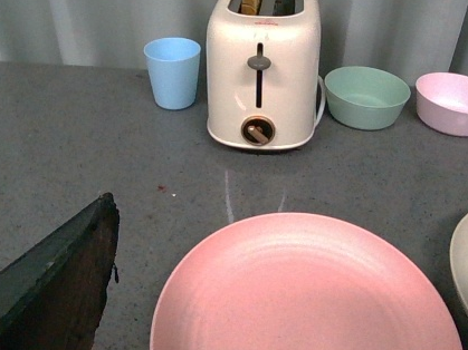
Reaching the pink plate at (x=305, y=312) means the fingers travel 2.9 cm right, 25.6 cm down and 16.1 cm forward.
